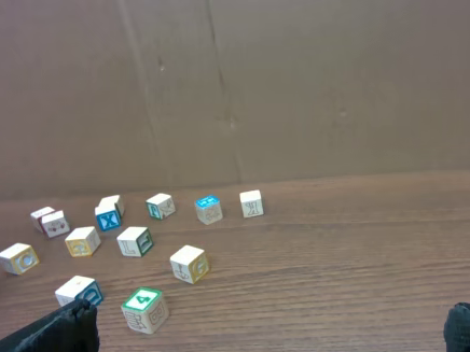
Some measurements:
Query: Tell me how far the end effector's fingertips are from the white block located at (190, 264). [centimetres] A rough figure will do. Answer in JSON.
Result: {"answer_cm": 32}
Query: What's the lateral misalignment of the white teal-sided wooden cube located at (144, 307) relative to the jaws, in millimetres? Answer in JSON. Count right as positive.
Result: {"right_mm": -130}
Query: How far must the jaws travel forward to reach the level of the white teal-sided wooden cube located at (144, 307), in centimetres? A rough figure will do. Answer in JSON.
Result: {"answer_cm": 19}
